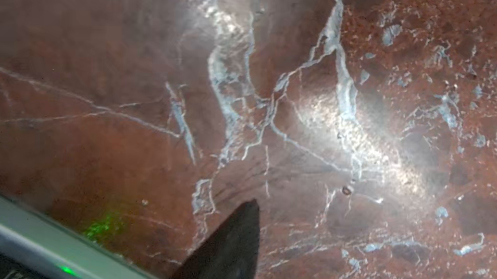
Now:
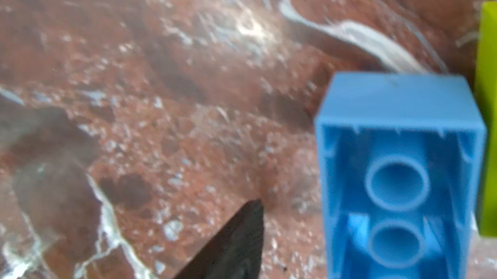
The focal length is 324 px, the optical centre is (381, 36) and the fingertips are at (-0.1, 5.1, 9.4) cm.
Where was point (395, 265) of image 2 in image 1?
out of view
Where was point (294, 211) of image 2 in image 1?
out of view
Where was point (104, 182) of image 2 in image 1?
out of view
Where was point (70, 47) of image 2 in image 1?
out of view
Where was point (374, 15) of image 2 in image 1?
out of view
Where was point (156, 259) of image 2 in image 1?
[364, 67]
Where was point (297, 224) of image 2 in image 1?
out of view
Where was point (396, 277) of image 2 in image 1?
out of view
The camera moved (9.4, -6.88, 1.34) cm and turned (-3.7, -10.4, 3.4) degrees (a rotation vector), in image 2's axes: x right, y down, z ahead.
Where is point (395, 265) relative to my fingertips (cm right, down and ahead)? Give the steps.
Same point in image 1: out of view, so can't triangulate
Estimated depth ≈ 7.5 cm
Right of the camera ≈ 0.3 cm
Down from the camera ≈ 5.0 cm
From the fingertips = (right, down, depth) − fingertips = (0.3, 5.0, 7.5) − (-0.1, 5.1, 9.4) = (0.4, -0.1, -1.9) cm
Would closing now pinch that exact spot? yes
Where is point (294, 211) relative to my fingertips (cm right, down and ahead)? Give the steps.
Same point in image 1: out of view, so can't triangulate
Estimated depth ≈ 10.0 cm
Right of the camera ≈ -2.7 cm
Down from the camera ≈ 5.1 cm
From the fingertips = (right, down, depth) − fingertips = (-2.7, 5.1, 10.0) − (-0.1, 5.1, 9.4) = (-2.6, 0.0, 0.6) cm
Would closing now pinch that exact spot? maybe
